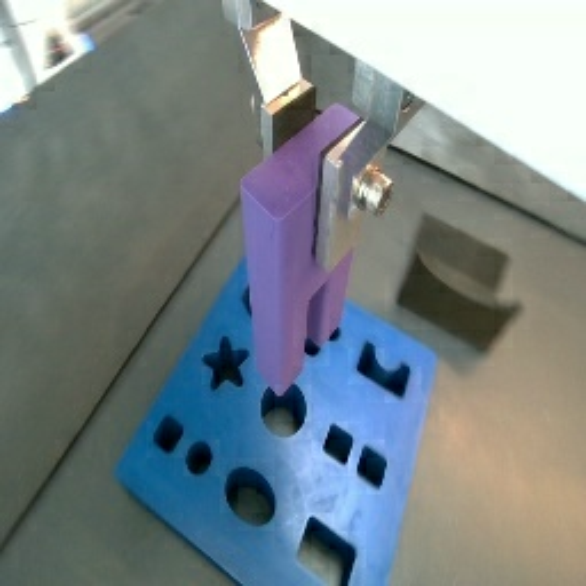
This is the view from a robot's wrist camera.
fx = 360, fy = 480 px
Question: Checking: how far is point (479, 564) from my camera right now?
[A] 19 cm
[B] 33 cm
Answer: B

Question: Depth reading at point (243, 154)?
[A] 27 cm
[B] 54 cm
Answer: B

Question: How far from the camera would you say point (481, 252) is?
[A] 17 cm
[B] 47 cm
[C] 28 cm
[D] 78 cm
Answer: B

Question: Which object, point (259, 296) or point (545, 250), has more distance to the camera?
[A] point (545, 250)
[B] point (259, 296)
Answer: A

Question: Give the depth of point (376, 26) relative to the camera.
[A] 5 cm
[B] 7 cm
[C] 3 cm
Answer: B

